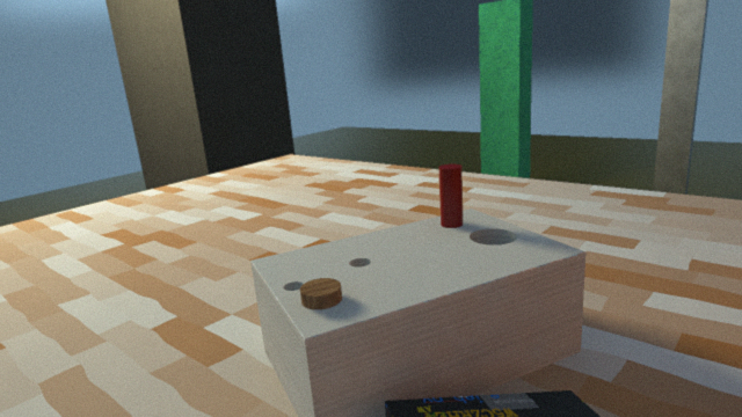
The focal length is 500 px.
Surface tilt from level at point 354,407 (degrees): 90
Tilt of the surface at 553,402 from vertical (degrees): 76
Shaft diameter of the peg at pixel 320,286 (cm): 2
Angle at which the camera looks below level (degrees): 17
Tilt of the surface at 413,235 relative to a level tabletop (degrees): 0
